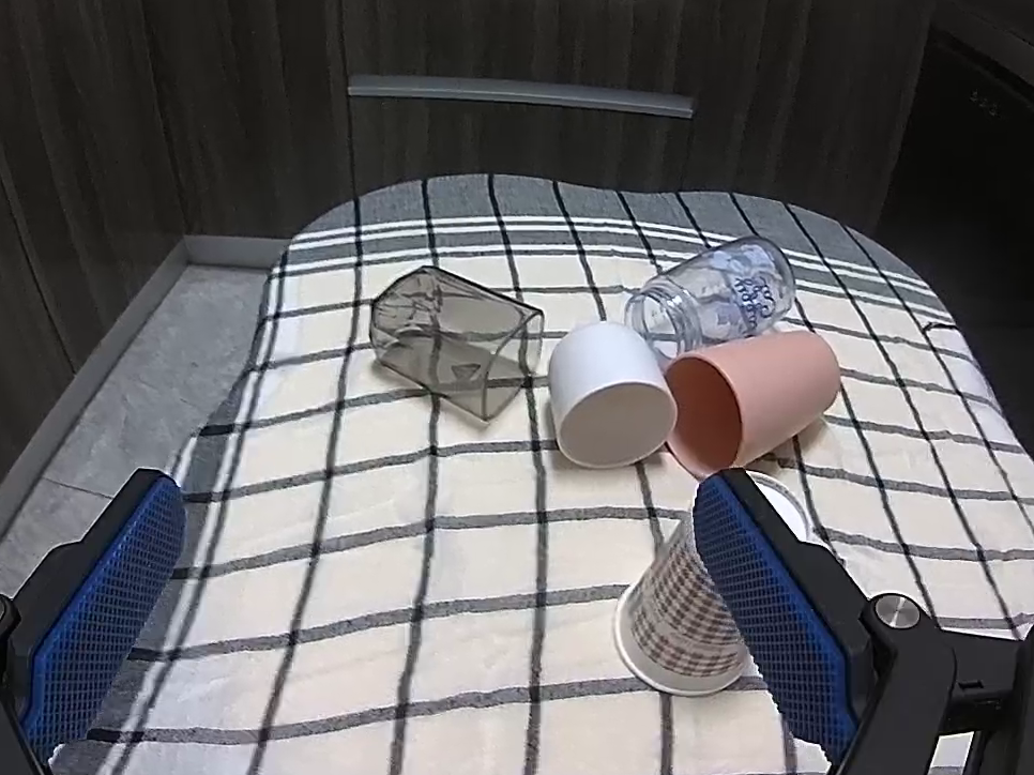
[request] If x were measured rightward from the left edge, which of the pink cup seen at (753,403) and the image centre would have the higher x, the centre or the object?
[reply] the object
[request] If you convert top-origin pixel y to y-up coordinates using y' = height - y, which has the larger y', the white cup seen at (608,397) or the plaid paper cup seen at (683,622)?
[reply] the white cup
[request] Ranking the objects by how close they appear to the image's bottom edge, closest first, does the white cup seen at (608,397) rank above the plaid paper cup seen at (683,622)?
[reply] no
